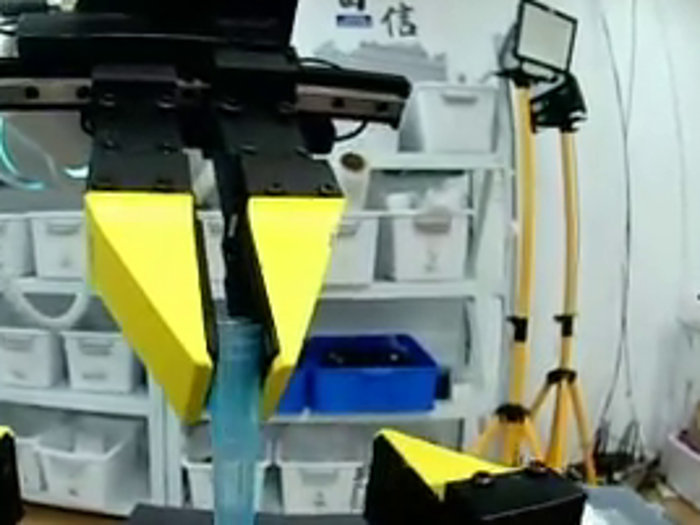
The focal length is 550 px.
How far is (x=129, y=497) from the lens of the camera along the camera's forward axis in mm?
1839

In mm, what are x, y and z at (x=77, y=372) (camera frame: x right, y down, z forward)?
(-955, 405, 1765)

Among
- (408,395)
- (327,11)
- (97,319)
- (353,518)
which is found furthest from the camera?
(327,11)

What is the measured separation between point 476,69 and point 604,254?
3.346ft

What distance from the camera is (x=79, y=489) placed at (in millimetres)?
1713

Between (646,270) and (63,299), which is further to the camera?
(646,270)

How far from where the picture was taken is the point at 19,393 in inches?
66.48

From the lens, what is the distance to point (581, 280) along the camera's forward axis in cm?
239.3

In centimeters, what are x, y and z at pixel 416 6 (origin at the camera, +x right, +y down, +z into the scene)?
(35.5, -113.2, 230.3)

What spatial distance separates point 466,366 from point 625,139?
1320 millimetres

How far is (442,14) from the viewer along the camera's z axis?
2.315 m

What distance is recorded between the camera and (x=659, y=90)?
242.9cm

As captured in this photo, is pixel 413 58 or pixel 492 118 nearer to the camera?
pixel 492 118

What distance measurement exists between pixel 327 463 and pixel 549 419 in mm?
1069

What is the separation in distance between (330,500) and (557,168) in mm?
1666

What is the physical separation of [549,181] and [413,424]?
46.69 inches

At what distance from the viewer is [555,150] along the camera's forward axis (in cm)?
234.7

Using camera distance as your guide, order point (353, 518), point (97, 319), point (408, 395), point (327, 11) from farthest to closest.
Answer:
point (327, 11), point (97, 319), point (408, 395), point (353, 518)

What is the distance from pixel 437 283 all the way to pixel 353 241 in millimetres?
319

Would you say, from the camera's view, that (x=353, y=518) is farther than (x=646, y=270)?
No

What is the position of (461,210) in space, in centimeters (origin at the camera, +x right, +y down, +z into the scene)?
(35.2, -15.8, 170.1)

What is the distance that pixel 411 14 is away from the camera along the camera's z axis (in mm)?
2301

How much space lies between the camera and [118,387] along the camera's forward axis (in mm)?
1791
